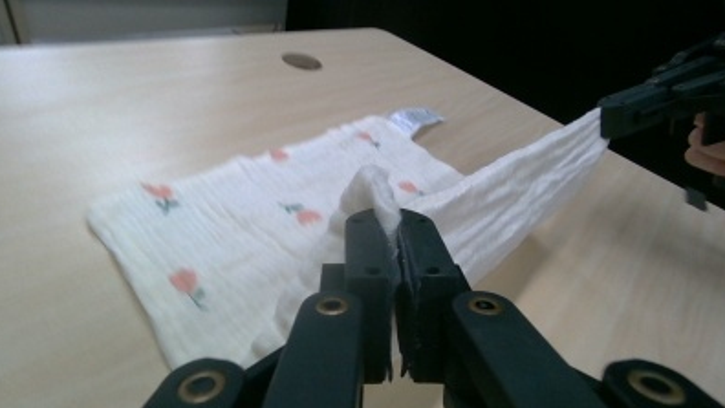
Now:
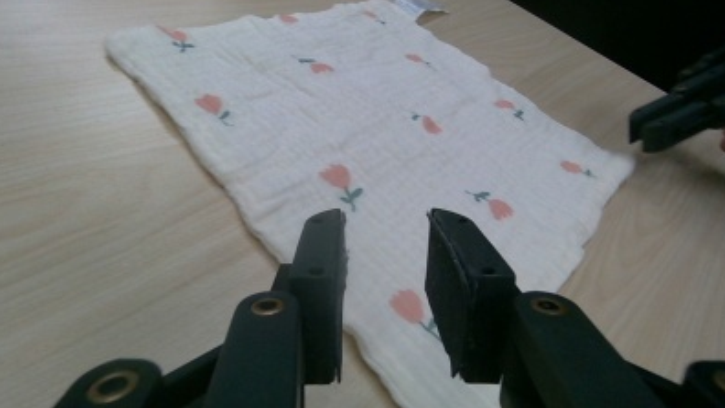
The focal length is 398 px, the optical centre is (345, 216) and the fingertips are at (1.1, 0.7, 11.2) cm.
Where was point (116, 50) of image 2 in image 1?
[96, 220]
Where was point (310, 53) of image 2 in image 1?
[298, 197]
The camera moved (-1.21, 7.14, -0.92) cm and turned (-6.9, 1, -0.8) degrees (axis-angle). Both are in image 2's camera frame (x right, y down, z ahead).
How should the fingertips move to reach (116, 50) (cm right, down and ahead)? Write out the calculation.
Same point in image 1: (96, 220)
Lens distortion: small
Without the rotation = (96, 220) rotated by (6.9, -1, 0.8) degrees = (85, 168)
Disparity in y = 168 - 50 = 118 px
Pixels from centre = 168 - 216 = -48 px
Depth = (focal length * move down - pixels from centre * move ahead) / disparity = (398 * 7.14 - (-48) * (-0.92)) / 118 = (2841.72 - 44.16) / 118 = 2797.56 / 118 = 23.7 cm
Right of the camera: about -13.9 cm
Down from the camera: about -10.1 cm
From the fingertips = (right, down, depth) - fingertips = (-13.9, -10.1, 23.7) - (1.1, 0.7, 11.2) = (-15.0, -10.8, 12.5) cm
Would the fingertips close on that exact spot? no
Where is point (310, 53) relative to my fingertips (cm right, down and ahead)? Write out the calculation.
Same point in image 1: (298, 197)
Lens distortion: small
Without the rotation = (298, 197) rotated by (6.9, -1, 0.8) degrees = (291, 148)
Disparity in y = 148 - 53 = 95 px
Pixels from centre = 148 - 216 = -68 px
Depth = (focal length * move down - pixels from centre * move ahead) / disparity = (398 * 7.14 - (-68) * (-0.92)) / 95 = (2841.72 - 62.56) / 95 = 2779.16 / 95 = 29.3 cm
Right of the camera = (x - centre x) * depth / focal length = (310 - 345) * 29.3 / 398 = -2.6 cm
Down from the camera = (y - centre y) * depth / focal length = (53 - 216) * 29.3 / 398 = -12.0 cm
From the fingertips = (right, down, depth) - fingertips = (-2.6, -12.0, 29.3) - (1.1, 0.7, 11.2) = (-3.7, -12.7, 18.1) cm
Would the fingertips close on that exact spot? no
